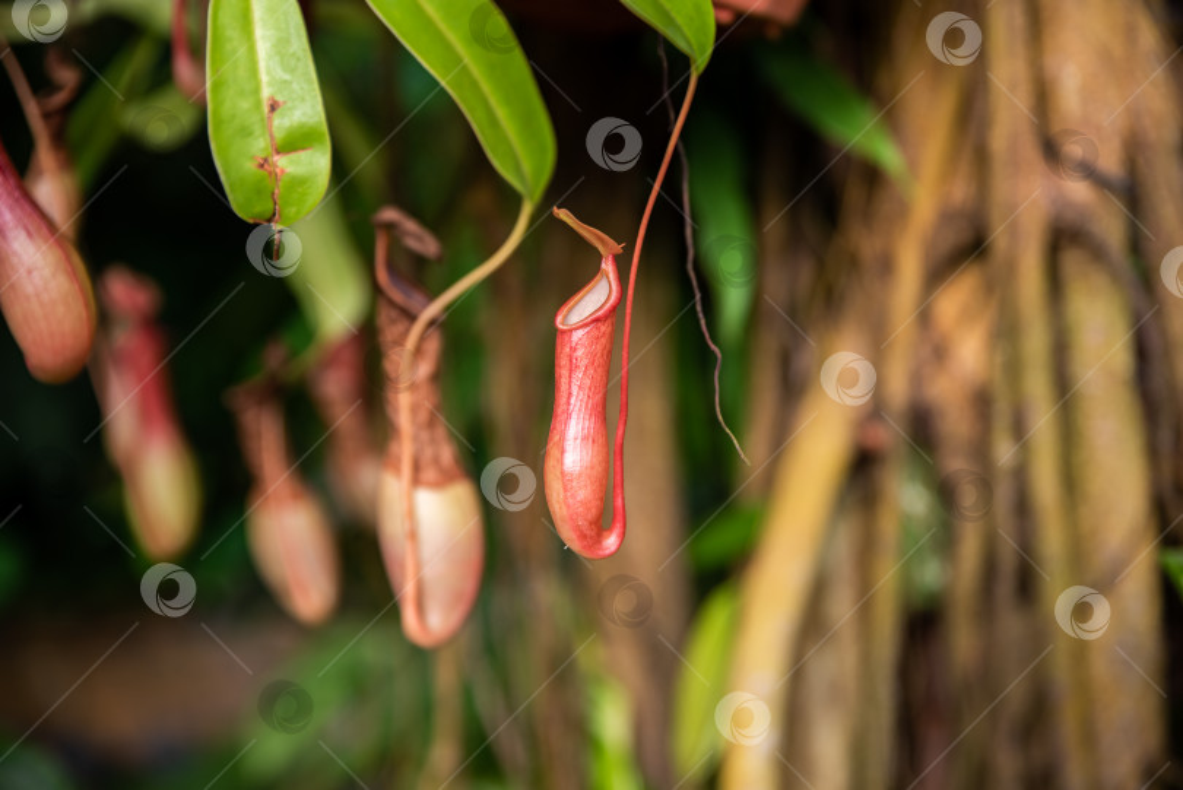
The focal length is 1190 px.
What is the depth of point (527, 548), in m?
0.611
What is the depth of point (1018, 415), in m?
0.541
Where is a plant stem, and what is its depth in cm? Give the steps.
Location: (408, 392)
Opposite edges: (405, 614), (525, 199)
Span in the image = sqrt((525 - 405)^2 + (614 - 199)^2) = 432 px
True span: about 15.8 cm
Distance from the camera = focal length * true span / span in the image = 1190 * 15.8 / 432 = 43.5 cm
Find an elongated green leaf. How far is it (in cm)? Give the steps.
Location: (704, 685)
Opposite edges: (688, 783), (720, 586)
Span in the image = sqrt((720 - 688)^2 + (783 - 586)^2) = 200 px
True span: about 10.1 cm
Distance from the camera = focal length * true span / span in the image = 1190 * 10.1 / 200 = 60.1 cm
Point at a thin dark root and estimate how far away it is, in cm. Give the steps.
Location: (690, 259)
Opposite edges: (657, 37), (748, 463)
Span in the image = sqrt((748 - 657)^2 + (463 - 37)^2) = 436 px
True span: about 14.7 cm
Distance from the camera = focal length * true span / span in the image = 1190 * 14.7 / 436 = 40.1 cm
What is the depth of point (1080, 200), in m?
0.546
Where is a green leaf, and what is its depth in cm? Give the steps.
Location: (725, 224)
Opposite edges: (707, 110), (736, 361)
Span in the image = sqrt((736 - 707)^2 + (361 - 110)^2) = 253 px
True span: about 12.7 cm
Distance from the camera = focal length * true span / span in the image = 1190 * 12.7 / 253 = 59.7 cm
